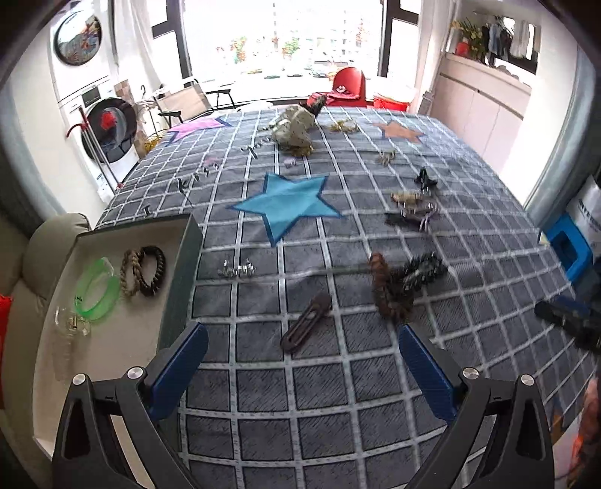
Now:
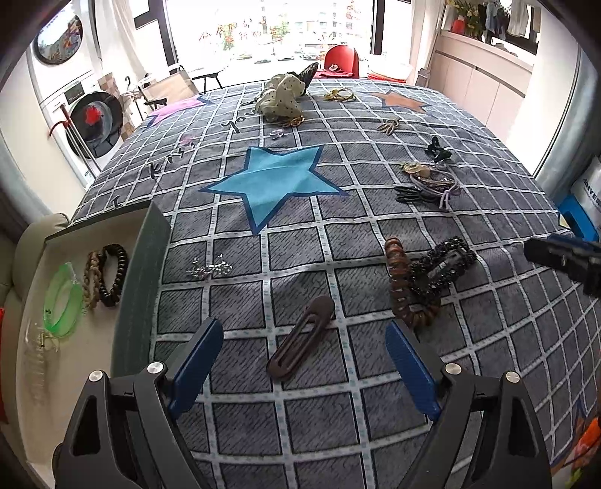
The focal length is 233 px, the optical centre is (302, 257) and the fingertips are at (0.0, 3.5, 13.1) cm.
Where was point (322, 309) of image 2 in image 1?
[322, 302]
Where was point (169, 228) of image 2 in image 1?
[202, 237]
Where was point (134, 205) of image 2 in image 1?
[169, 215]
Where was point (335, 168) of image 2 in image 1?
[337, 196]
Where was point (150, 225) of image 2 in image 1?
[189, 234]
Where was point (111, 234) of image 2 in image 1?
[148, 238]
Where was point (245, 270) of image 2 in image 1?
[265, 272]
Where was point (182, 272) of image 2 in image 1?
[214, 272]
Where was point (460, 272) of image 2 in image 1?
[430, 280]
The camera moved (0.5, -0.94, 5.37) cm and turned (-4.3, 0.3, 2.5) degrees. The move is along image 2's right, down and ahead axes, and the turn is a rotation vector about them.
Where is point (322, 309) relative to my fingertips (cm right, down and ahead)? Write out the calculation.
Same point in image 1: (322, 302)
Lens distortion: small
Without the rotation = (322, 302) rotated by (4.3, -0.3, -2.5) degrees = (322, 283)
Shift in y = 283 − 309 = -26 px
Pixels from centre = 283 − 257 = 26 px
Depth = (focal length × move down − pixels from centre × move ahead) / shift = (233 × (-0.94) − 26 × 5.37) / (-26) = (-219.02 − 139.62) / (-26) = -358.64 / (-26) = 13.8 cm
Right of the camera = (x − centre x) × depth / focal length = (322 − 302) × 13.8 / 233 = 1.2 cm
Down from the camera = (y − centre y) × depth / focal length = (309 − 257) × 13.8 / 233 = 3.1 cm
From the fingertips = (right, down, depth) − fingertips = (1.2, 3.1, 13.8) − (0.0, 3.5, 13.1) = (1.2, -0.4, 0.7) cm
Is that point where the fingertips would close? maybe
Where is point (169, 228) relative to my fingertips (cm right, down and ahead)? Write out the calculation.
Same point in image 1: (202, 237)
Lens distortion: too large to triangulate
Estimated depth ≈ 17.9 cm
Right of the camera ≈ -11.7 cm
Down from the camera ≈ -2.5 cm
From the fingertips = (right, down, depth) − fingertips = (-11.7, -2.5, 17.9) − (0.0, 3.5, 13.1) = (-11.7, -6.0, 4.8) cm
Is that point where the fingertips would close? no
